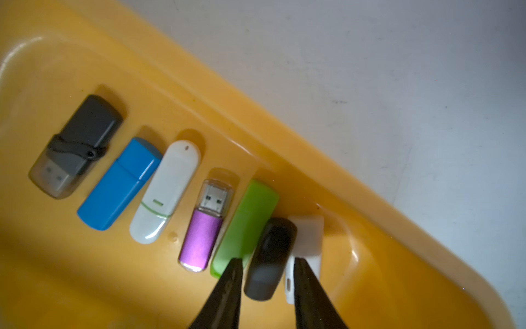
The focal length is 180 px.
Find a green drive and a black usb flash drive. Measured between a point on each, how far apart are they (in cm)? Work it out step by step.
Green drive: pixel (250, 213), depth ≈ 10.2 cm
Black usb flash drive: pixel (270, 247), depth ≈ 10.0 cm
Offset across the image ≈ 2.0 cm
Depth offset = 10.2 − 10.0 = 0.2 cm
Distance = √(offset across the image² + depth offset²) = √(2.0² + 0.2²) = 2.0 cm
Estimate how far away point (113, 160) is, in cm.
10.2
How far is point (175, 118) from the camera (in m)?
0.099
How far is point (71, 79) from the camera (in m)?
0.093
